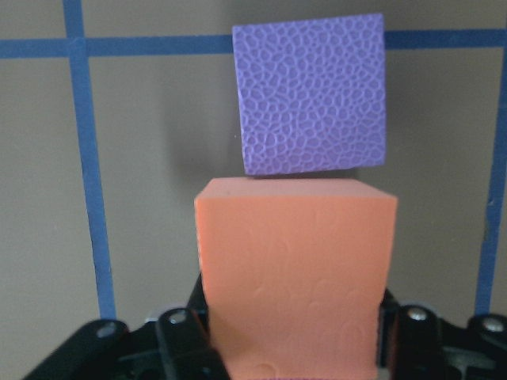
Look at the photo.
Question: Give your best guess for how wide the purple block at pixel [313, 95] is. No need to be exact.
Answer: Around 6 centimeters, I'd say.

Question: how far apart the purple block at pixel [313, 95] and the orange block at pixel [298, 269]
No need to be exact.
Answer: 7 centimeters

Question: How far is the purple block at pixel [313, 95] from where the picture was taken? No need to be exact.
Answer: Around 15 centimeters.

Question: Find the depth of the orange block at pixel [298, 269]. No need to be exact.
Answer: Roughly 12 centimeters.

